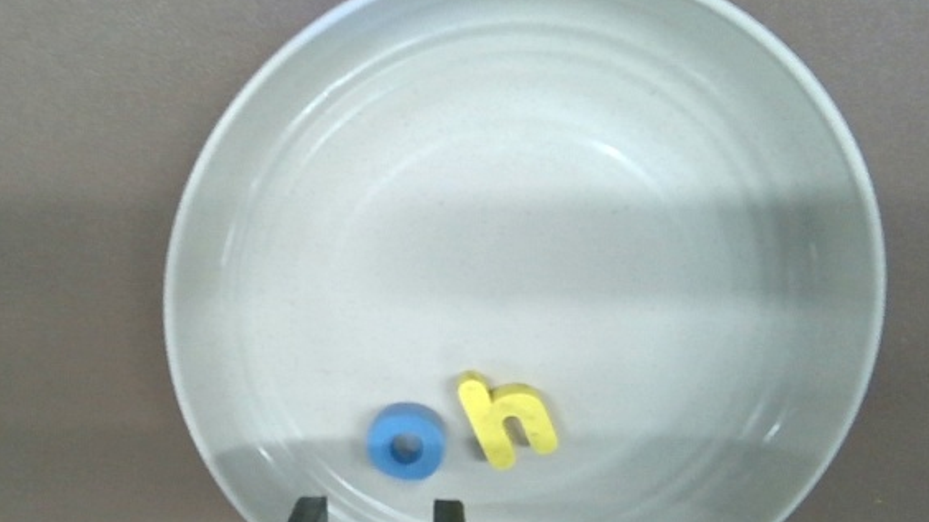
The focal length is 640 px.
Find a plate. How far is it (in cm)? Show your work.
Location: (546, 172)
Edge pixels: (165, 306), (884, 258)
Size in the image = √((884 − 165)² + (306 − 258)²) = 721 px
Actual size ≈ 19.5 cm
Depth = focal length × actual size ÷ size in the image = 640 × 19.5 ÷ 721 = 17.3 cm
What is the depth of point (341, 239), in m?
0.192
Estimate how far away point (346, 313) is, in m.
0.198
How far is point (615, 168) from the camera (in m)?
0.185
